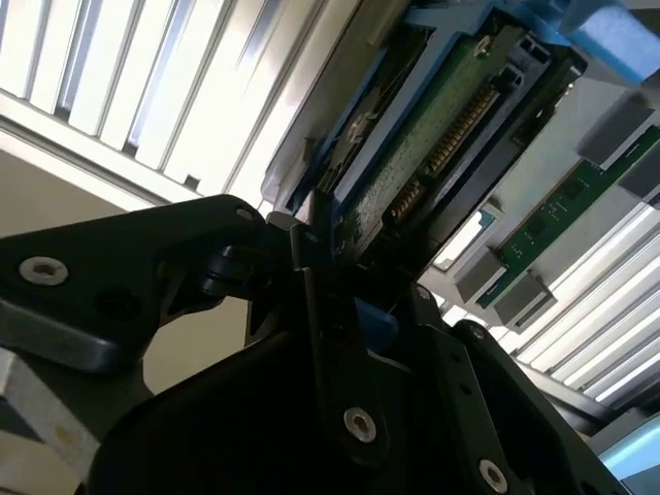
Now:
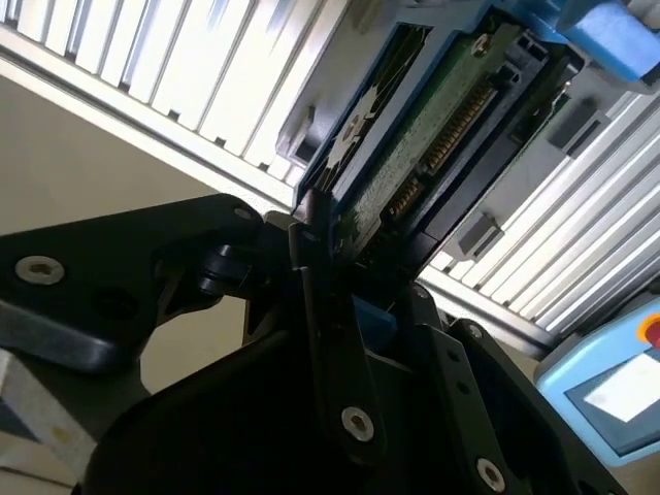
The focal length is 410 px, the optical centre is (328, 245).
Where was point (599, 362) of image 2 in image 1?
out of view
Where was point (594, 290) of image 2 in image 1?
[658, 359]
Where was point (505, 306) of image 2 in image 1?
[547, 375]
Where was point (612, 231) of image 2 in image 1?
out of view
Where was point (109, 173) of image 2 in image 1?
[53, 221]
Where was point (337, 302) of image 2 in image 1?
on the gripper
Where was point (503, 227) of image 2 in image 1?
[551, 287]
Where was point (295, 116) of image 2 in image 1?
[287, 150]
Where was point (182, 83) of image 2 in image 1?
[138, 109]
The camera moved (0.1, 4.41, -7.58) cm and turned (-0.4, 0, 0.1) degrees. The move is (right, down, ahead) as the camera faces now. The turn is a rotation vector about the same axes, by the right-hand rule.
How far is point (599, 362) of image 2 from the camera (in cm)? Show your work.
Same point in image 1: out of view, so can't triangulate
Depth ≈ 39.9 cm
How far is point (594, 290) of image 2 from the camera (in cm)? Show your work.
Same point in image 1: (658, 359)
Lens distortion: small
Without the rotation = (658, 359) rotated by (0.4, 0, -0.1) degrees = (658, 355)
Shift in y = 355 − 290 = 65 px
Pixels from centre = 355 − 245 = 110 px
Depth = (focal length × move down − pixels from centre × move ahead) / shift = (410 × 4.41 − 110 × (-7.58)) / 65 = (1808.1 − (-833.8)) / 65 = 2641.9 / 65 = 40.6 cm
